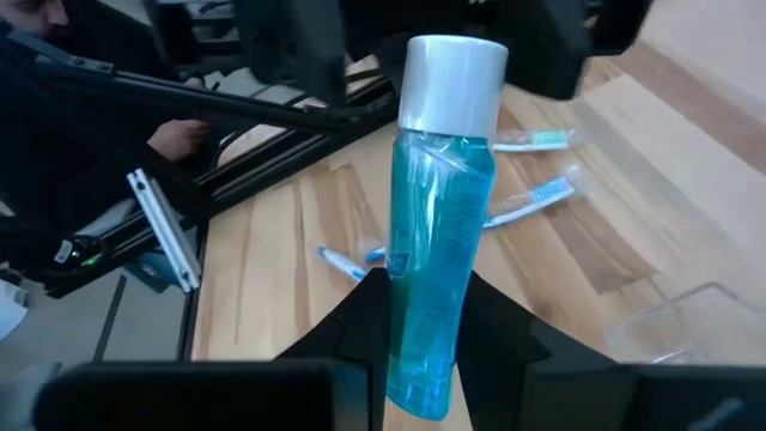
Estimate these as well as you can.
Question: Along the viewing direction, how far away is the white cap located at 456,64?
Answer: Depth: 7.9 cm.

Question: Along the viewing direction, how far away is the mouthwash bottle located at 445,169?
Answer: Depth: 8.3 cm.

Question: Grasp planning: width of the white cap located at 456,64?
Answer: Close to 2.1 cm.

